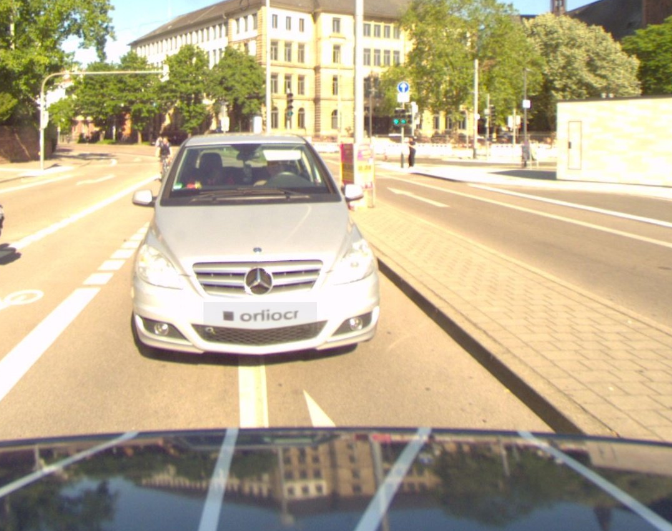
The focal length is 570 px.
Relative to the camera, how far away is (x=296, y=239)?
4142mm

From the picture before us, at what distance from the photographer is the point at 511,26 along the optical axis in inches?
2430

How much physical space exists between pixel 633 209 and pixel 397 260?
9435 millimetres

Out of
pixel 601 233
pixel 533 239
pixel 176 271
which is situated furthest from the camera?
pixel 601 233

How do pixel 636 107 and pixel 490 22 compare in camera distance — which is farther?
pixel 490 22

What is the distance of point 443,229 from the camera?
10531 mm

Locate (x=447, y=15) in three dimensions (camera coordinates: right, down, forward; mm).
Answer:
(12654, -28726, 64478)

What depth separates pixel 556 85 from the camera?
245 ft

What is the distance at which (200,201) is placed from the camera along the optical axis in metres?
5.65

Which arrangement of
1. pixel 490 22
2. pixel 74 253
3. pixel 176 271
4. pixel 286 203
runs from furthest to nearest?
pixel 490 22, pixel 74 253, pixel 286 203, pixel 176 271

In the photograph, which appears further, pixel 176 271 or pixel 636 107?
pixel 636 107

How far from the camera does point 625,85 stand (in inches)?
2805

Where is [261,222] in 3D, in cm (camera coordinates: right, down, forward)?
(-58, -32, 428)

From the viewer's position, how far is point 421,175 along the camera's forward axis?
2523 centimetres

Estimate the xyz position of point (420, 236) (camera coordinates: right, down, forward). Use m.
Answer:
(1.19, -0.48, 9.00)

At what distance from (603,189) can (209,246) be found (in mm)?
17898

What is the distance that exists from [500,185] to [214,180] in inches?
614

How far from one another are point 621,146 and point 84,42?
95.8ft

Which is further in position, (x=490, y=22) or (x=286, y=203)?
(x=490, y=22)

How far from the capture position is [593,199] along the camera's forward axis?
16438 mm

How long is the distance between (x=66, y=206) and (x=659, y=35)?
9277cm

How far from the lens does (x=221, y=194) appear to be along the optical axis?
563 cm

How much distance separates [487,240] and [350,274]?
6.04 m
